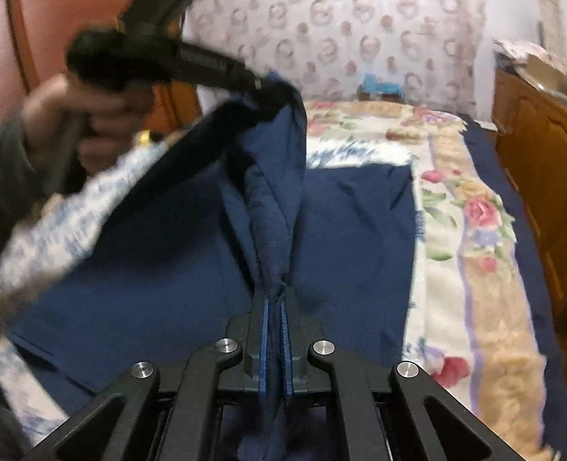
Work out which of point (218, 304) and point (459, 351) is closer to the camera. point (218, 304)
Looking from the camera, how much further away is point (379, 42) than point (299, 375)? (Unit: m) approximately 1.401 m
Who's closer to the camera, point (357, 323) or point (481, 122)? point (357, 323)
From the camera, how far is point (197, 284)? (Unit: m) approximately 0.174 m
Find the real distance, not the image one, between point (299, 375) and point (197, 284). (Unit: m) approximately 0.121 m
